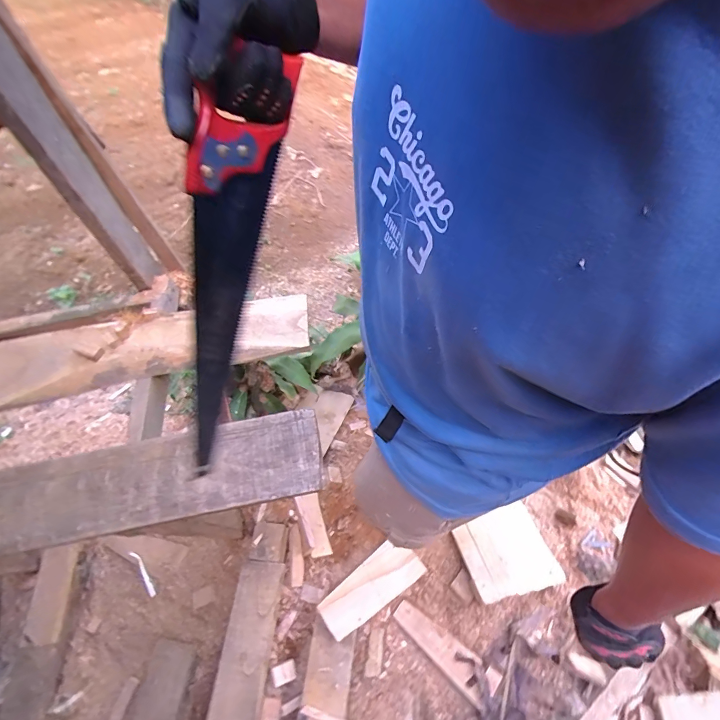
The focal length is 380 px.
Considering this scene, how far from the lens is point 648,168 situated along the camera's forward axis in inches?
5.67

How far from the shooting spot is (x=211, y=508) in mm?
668

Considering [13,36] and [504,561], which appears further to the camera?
[504,561]

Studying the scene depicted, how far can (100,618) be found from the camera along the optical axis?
3.872ft

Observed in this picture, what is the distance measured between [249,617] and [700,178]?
124.1cm

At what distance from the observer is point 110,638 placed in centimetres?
115.3

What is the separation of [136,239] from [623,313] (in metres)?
0.97

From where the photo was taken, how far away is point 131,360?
0.82m

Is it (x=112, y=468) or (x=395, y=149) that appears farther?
(x=112, y=468)

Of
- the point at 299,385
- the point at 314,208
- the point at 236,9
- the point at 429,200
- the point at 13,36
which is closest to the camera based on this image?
the point at 429,200

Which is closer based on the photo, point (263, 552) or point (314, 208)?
point (263, 552)

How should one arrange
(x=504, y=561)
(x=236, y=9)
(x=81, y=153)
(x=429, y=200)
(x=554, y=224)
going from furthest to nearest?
(x=504, y=561), (x=81, y=153), (x=236, y=9), (x=429, y=200), (x=554, y=224)

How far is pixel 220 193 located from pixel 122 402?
207.3 cm

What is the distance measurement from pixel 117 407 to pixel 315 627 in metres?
1.55

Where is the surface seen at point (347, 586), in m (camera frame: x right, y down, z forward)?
(-0.036, 0.652, 1.098)

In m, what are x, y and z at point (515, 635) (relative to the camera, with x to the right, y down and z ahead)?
(0.441, 0.782, 1.080)

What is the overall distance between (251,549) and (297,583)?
0.17 meters

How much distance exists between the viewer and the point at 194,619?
1119 mm

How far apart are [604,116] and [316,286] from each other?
8.016 ft

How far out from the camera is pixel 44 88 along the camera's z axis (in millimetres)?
579

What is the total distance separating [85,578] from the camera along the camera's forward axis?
1.23 meters

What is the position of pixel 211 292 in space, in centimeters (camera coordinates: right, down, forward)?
(-15.0, -6.8, 38.5)

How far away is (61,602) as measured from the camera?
1176 mm
